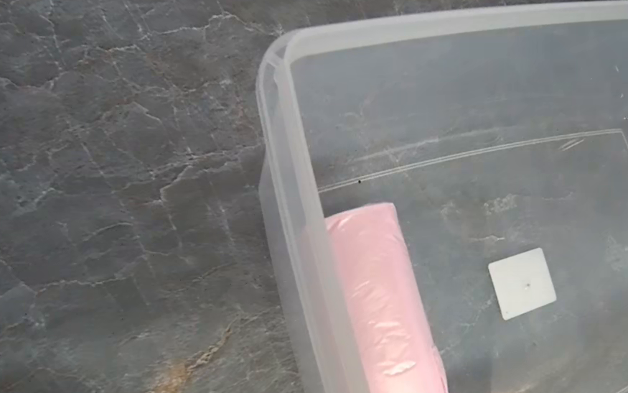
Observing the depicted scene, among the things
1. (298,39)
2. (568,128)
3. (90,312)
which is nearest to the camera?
(298,39)

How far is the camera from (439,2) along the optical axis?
0.978 ft

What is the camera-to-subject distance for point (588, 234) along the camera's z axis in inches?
11.11

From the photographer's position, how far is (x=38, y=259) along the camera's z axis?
0.659 feet

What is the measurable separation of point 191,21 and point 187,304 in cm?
12.4

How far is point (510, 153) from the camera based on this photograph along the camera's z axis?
0.282m

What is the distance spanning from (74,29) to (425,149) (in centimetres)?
16.9

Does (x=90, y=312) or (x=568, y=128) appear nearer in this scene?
(x=90, y=312)

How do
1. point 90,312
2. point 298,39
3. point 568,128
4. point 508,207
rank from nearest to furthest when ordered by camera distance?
point 298,39, point 90,312, point 508,207, point 568,128

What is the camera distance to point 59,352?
7.58 inches

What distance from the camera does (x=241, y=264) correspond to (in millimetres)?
221

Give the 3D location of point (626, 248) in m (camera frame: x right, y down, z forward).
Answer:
(0.202, 0.031, 0.288)

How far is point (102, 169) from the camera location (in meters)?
0.218

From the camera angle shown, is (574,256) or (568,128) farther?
(568,128)

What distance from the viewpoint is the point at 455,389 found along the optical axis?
0.229 meters

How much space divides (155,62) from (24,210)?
0.081m

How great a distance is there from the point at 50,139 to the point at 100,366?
0.289 feet

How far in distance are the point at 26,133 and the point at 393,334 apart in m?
0.164

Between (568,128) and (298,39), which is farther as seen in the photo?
(568,128)

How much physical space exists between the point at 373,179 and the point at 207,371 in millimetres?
118

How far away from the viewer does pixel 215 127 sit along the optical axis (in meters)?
0.237

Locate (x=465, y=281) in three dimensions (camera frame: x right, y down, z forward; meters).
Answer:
(0.082, 0.043, 0.249)

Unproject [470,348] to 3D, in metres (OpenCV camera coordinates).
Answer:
(0.083, 0.075, 0.239)
